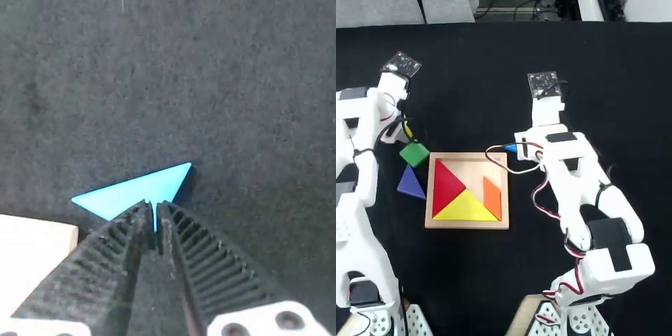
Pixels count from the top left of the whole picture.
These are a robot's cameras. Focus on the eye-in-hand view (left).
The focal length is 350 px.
straight-line distance pixel (64, 275) to the blue triangle at (136, 191) = 2.0 in
depth reading for pixel (64, 275) = 3.6 in
Distance (pixel (137, 186), pixel (201, 271)) = 2.0 in
depth reading for the blue triangle at (136, 191) = 5.3 in
depth gap pixel (329, 220) vs pixel (201, 271) = 1.7 in
pixel (137, 186) z-depth = 5.3 in
